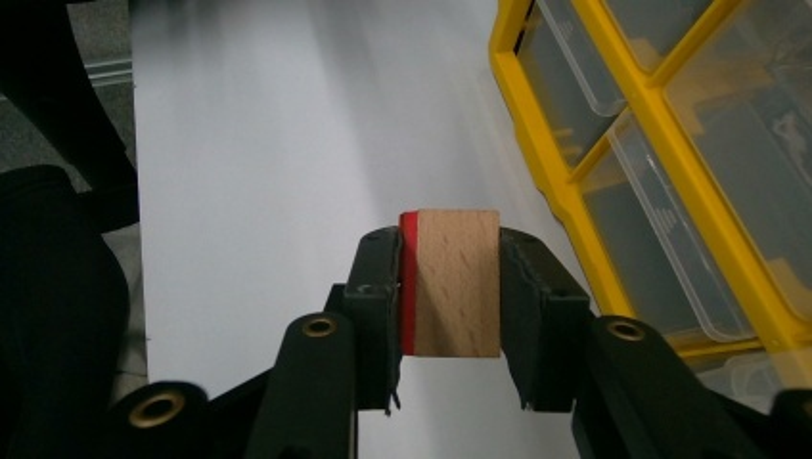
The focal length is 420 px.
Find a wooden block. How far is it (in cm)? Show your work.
Pixel: (449, 299)
Endpoints: (450, 211), (450, 356)
Size in the image = 356 - 211 = 145 px
Actual size ~ 2.8 cm
Depth = focal length * actual size / size in the image = 420 * 2.8 / 145 = 8.1 cm
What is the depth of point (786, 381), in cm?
14.7
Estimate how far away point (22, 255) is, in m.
0.290
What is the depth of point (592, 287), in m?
0.275
